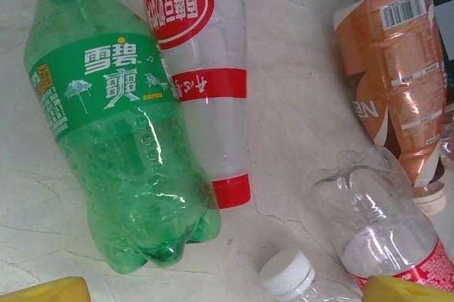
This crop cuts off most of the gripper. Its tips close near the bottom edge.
what correction lines the end effector up with the green bottle near column 127, row 161? horizontal and vertical
Reply in plain English.
=> The lateral and vertical move bringing the gripper in line with the green bottle near column 127, row 161 is 1.6in to the left and 0.9in up.
How far does the hand need to go straight ahead to be even with the green bottle near column 127, row 161? Reply in plain English.
=> The remaining forward travel before the fingers are even with the green bottle near column 127, row 161 is 1.9in.
